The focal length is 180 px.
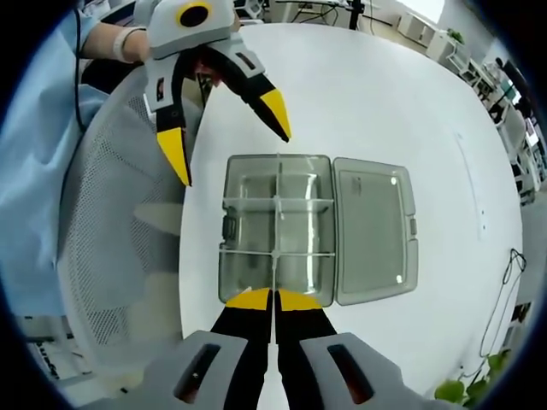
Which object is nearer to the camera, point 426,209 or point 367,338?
point 367,338

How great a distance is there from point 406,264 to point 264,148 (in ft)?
0.807

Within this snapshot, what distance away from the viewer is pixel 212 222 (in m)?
0.228

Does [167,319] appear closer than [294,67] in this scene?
Yes

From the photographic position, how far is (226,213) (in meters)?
0.184

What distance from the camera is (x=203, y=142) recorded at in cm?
25.9

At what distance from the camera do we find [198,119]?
27.7 centimetres

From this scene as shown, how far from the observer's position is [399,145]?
236mm

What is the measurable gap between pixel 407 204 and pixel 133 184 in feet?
1.254

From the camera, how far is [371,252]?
18.0 centimetres

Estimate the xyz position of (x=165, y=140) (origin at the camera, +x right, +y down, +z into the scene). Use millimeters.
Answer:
(-82, -52, 112)

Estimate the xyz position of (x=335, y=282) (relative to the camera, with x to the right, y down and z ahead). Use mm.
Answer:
(61, 73, 163)

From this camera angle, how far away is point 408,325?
171 mm

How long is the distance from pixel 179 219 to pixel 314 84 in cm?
34.7

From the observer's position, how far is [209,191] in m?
0.238

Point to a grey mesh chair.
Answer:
[120, 222]

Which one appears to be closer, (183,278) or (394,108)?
(183,278)

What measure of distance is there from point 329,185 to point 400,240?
114 millimetres
